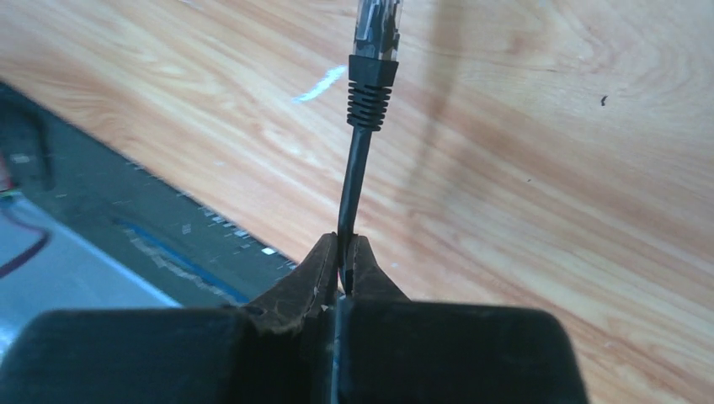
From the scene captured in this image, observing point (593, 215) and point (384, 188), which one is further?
point (384, 188)

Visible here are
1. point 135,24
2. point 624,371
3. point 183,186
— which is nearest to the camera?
point 624,371

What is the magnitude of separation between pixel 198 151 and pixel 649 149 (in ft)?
0.72

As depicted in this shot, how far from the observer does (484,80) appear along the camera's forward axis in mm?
138

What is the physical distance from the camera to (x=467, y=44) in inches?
5.30

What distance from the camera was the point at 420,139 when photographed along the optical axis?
15.9 centimetres

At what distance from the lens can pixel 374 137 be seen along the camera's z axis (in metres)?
0.17

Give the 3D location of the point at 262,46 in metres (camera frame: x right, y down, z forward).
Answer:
(-0.043, -0.072, 0.170)

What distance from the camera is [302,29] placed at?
15.8 cm

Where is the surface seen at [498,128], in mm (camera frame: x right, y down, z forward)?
(58, -29, 144)

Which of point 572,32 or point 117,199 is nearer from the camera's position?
point 572,32

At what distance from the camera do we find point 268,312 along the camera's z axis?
7.1 centimetres

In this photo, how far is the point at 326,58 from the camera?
0.16m

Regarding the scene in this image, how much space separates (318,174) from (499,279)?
0.10 metres

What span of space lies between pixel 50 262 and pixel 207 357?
0.47 metres

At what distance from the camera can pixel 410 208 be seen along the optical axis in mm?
177

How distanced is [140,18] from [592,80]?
0.21 m
